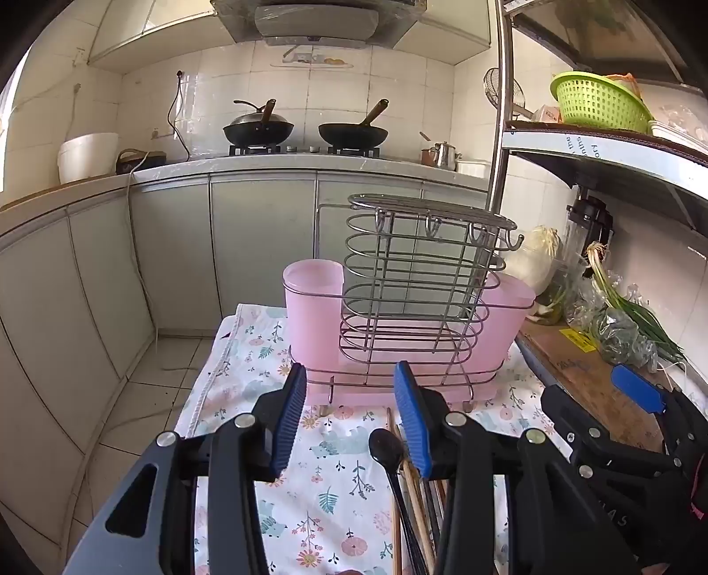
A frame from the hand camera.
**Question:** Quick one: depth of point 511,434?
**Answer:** Somewhere near 27.4 cm.

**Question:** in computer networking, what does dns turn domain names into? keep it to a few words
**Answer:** ip addresses

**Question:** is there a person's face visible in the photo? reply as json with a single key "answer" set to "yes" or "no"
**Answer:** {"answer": "no"}

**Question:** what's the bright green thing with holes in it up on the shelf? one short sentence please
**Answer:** it's a green plastic basket.

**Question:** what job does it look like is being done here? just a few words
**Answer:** putting utensils in a holder

